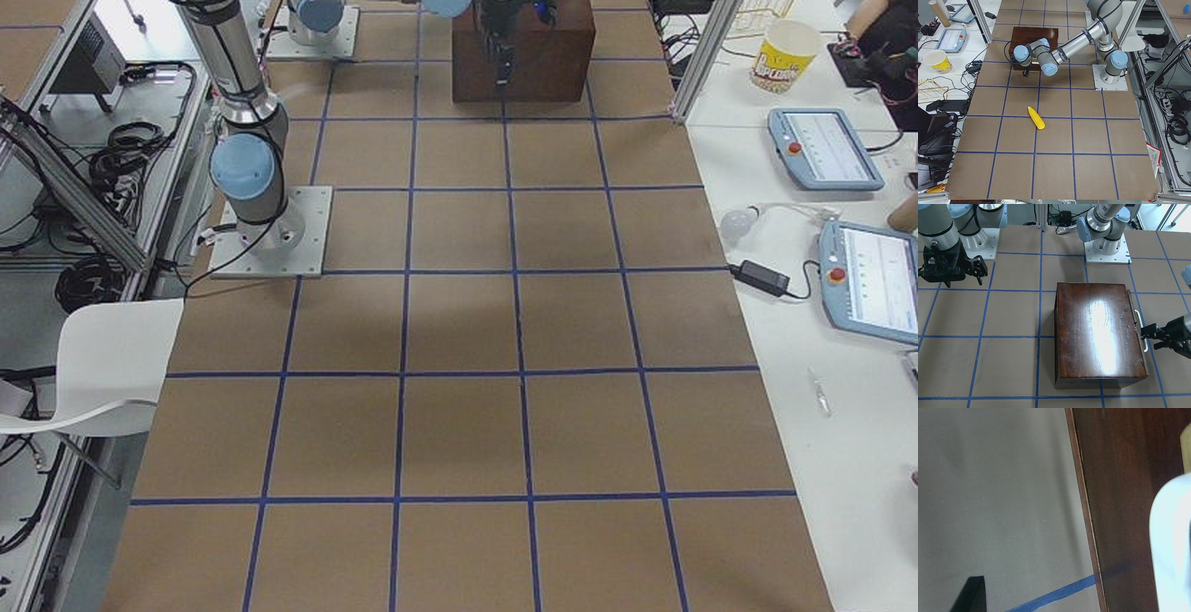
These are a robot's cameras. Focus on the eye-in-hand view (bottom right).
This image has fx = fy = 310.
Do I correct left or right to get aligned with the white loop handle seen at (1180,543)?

My answer: right.

